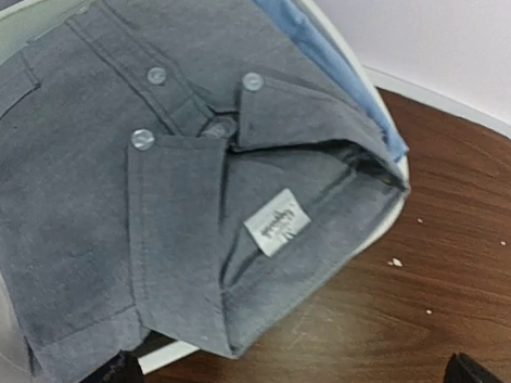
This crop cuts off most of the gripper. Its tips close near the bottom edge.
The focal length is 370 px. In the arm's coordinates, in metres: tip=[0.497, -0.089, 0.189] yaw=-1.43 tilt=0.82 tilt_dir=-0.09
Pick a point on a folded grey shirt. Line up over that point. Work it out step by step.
Folded grey shirt: at (151, 200)
Spot straight below the gripper: (251, 353)
Error right in the picture: about -0.056 m
Error up in the picture: about 0.075 m
Picture right, in the arm's axes = (cos(yaw), sin(yaw)) = (cos(-1.43), sin(-1.43)) = (0.140, -0.990)
Picture up, in the arm's axes = (-sin(yaw), cos(yaw)) = (0.990, 0.140)
Move = error right * picture right + error up * picture up = -0.056 * (0.140, -0.990) + 0.075 * (0.990, 0.140) = (0.066, 0.066) m
New position = tip + move = (0.497, -0.089) + (0.066, 0.066) = (0.563, -0.023) m
Distance to move = sqrt(0.066^2 + 0.066^2) = 0.093 m
Lined up to begin with (within 0.02 m)? 0.093 >= 0.02, so no
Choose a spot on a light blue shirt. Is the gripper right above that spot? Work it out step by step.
Light blue shirt: at (308, 38)
Spot straight below the gripper: (251, 353)
Error right in the picture: about 0.033 m
Error up in the picture: about 0.214 m
Picture right, in the arm's axes = (cos(yaw), sin(yaw)) = (cos(-1.43), sin(-1.43)) = (0.140, -0.990)
Picture up, in the arm's axes = (-sin(yaw), cos(yaw)) = (0.990, 0.140)
Move = error right * picture right + error up * picture up = 0.033 * (0.140, -0.990) + 0.214 * (0.990, 0.140) = (0.216, -0.003) m
New position = tip + move = (0.497, -0.089) + (0.216, -0.003) = (0.713, -0.092) m
Distance to move = sqrt(0.216^2 + (-0.003)^2) = 0.216 m
Lined up (within 0.02 m)? 0.216 >= 0.02, so no
